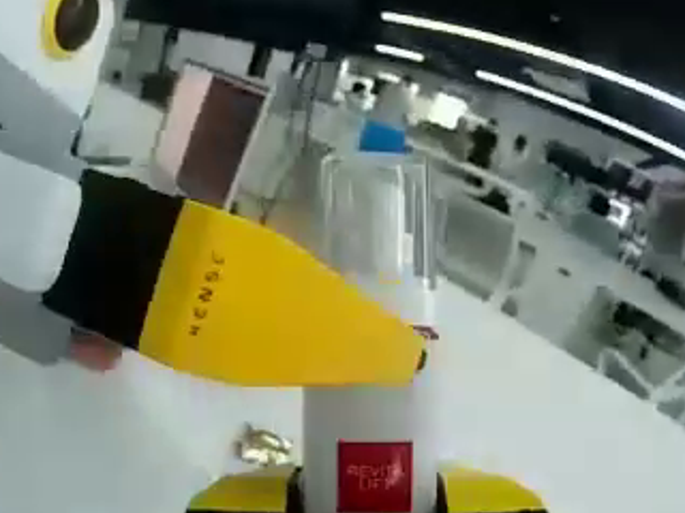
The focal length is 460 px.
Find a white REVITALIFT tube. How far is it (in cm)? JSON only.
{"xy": [367, 432], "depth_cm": 8.8}
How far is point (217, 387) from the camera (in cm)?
57.5
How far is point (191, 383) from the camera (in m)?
0.561
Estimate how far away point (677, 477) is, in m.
0.686
